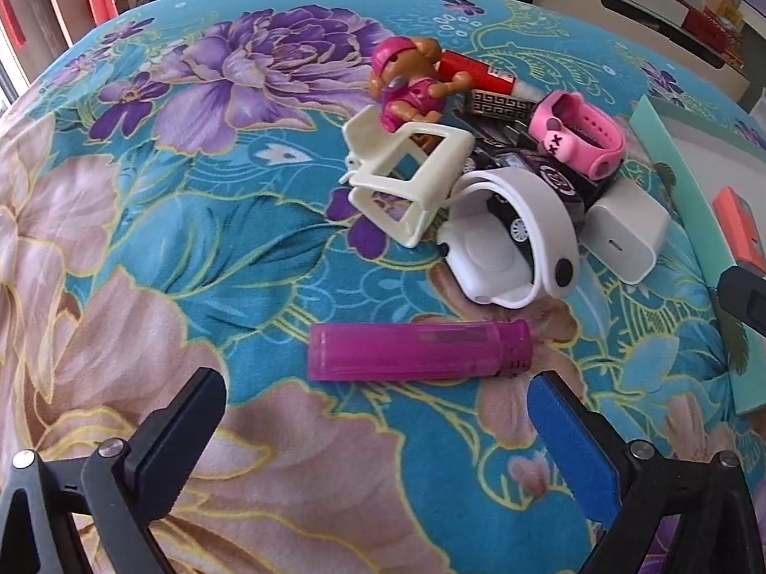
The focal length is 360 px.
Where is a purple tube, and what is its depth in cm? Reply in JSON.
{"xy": [342, 350], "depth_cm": 11.4}
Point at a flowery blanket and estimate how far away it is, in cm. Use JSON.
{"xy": [155, 217], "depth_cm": 15.1}
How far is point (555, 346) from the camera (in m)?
0.132
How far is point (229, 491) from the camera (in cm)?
9.9
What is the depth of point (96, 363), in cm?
11.4
